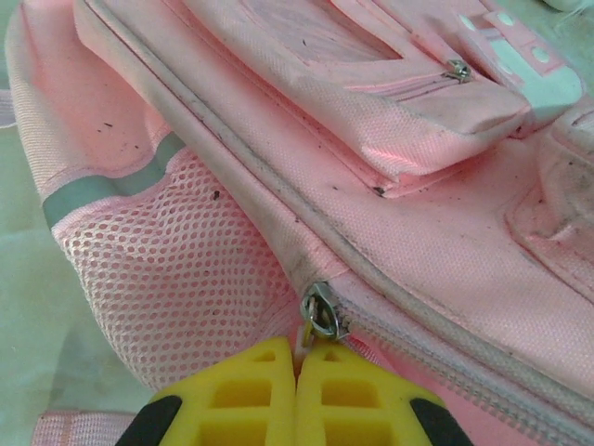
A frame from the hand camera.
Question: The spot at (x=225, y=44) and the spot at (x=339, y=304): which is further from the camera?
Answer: The spot at (x=225, y=44).

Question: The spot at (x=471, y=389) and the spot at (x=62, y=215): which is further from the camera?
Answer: The spot at (x=62, y=215).

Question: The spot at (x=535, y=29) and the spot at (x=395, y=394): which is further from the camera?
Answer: The spot at (x=535, y=29).

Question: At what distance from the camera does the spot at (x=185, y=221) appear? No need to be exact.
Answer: 126 millimetres.

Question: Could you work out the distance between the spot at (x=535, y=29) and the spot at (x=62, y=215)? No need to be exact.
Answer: 507 millimetres.

